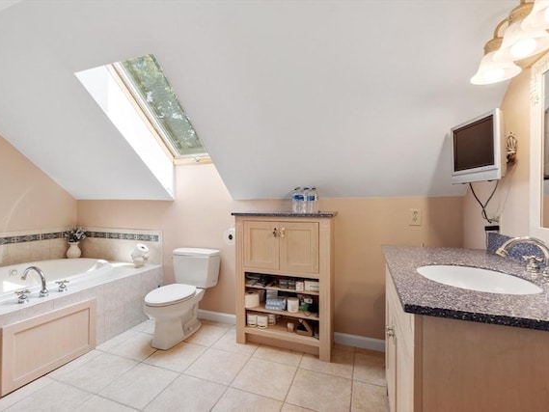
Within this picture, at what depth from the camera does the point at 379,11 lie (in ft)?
3.81

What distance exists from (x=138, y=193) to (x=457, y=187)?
2.87 meters

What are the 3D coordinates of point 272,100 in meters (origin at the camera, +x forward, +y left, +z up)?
(1.62, 0.01, 0.67)

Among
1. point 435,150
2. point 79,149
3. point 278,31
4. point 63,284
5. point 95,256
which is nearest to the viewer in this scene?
point 278,31

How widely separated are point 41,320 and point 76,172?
1566 mm

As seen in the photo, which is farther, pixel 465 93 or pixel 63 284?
pixel 63 284

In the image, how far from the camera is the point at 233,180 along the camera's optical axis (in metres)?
2.25

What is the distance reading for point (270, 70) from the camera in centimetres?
148

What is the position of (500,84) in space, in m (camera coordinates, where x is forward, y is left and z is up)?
(1.34, -1.18, 0.64)

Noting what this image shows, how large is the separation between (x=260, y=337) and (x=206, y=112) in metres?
1.83

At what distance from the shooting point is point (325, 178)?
2.03 meters

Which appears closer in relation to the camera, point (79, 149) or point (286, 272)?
point (286, 272)

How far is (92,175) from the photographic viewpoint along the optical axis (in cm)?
265

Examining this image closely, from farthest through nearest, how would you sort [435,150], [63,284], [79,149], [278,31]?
1. [79,149]
2. [63,284]
3. [435,150]
4. [278,31]

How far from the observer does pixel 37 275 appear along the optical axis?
2527mm

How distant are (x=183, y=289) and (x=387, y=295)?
1601mm

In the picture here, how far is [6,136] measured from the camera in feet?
7.96

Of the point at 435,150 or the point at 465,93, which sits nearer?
the point at 465,93

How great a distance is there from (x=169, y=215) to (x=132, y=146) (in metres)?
0.80

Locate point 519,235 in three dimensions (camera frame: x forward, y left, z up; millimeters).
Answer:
(1207, -1152, -140)

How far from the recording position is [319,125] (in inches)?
67.1

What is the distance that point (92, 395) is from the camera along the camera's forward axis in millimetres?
1553

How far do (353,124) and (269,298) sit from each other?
1487 millimetres
